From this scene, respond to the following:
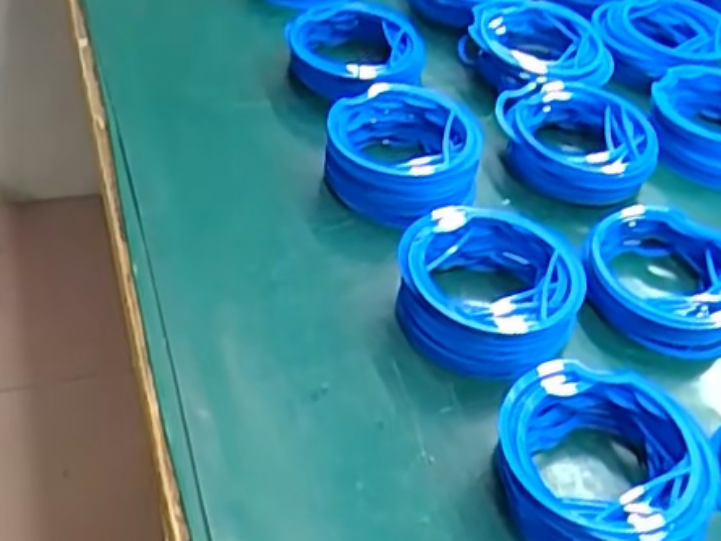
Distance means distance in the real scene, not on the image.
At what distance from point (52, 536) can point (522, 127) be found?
886mm

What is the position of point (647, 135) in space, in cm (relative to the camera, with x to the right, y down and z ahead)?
(19.3, -9.1, 60.4)

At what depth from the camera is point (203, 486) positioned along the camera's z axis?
16.63 inches

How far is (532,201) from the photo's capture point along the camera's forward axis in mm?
607

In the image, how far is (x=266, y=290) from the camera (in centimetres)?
51.2

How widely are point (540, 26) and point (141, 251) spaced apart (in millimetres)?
375

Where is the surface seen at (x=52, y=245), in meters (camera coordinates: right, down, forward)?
(-0.516, -0.042, 1.514)

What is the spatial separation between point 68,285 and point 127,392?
0.771ft

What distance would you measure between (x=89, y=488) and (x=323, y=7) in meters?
0.78

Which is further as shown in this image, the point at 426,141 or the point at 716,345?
the point at 426,141

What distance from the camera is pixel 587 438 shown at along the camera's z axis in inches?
18.83

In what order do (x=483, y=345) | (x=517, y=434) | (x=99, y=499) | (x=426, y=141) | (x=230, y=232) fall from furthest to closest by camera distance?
(x=99, y=499), (x=426, y=141), (x=230, y=232), (x=483, y=345), (x=517, y=434)

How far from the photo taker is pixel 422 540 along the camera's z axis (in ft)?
1.36

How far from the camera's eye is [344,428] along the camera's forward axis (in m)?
0.45

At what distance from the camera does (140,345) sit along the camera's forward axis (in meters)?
0.47

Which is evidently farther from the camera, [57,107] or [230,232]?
[57,107]

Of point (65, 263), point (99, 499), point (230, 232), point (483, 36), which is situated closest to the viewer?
point (230, 232)

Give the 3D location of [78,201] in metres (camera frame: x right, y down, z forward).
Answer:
(-0.497, -0.121, 1.592)

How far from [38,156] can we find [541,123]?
1.13 m

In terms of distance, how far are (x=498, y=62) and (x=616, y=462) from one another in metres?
0.33

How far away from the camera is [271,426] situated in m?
0.45

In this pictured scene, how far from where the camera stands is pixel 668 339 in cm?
51.3

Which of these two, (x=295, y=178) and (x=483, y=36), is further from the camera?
(x=483, y=36)
